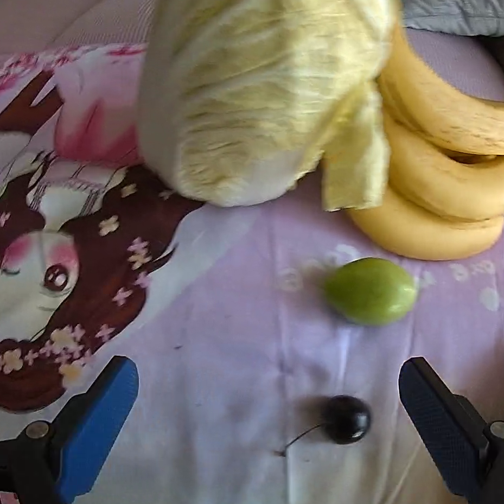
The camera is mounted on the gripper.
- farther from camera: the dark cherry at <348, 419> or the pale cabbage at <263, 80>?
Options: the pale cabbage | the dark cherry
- the dark cherry
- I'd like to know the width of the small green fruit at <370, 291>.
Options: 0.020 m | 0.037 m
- 0.037 m
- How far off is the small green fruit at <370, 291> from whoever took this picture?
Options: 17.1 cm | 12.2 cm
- 17.1 cm
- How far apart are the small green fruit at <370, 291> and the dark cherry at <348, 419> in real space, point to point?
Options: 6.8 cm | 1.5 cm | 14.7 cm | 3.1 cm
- 6.8 cm
